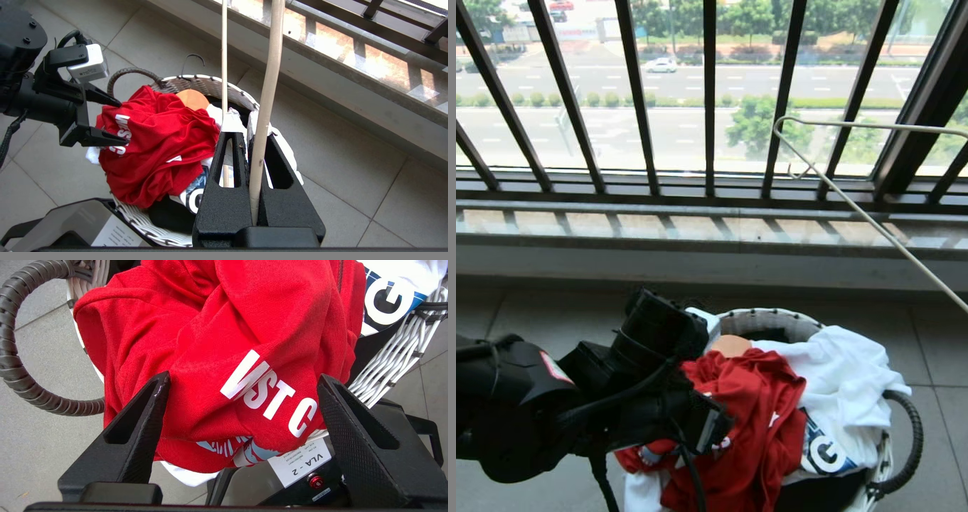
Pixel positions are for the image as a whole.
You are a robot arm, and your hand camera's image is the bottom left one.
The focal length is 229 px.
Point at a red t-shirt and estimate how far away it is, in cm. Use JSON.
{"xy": [216, 347], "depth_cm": 12.4}
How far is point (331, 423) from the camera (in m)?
0.101
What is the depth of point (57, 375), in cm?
49.7
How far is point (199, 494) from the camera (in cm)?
67.7
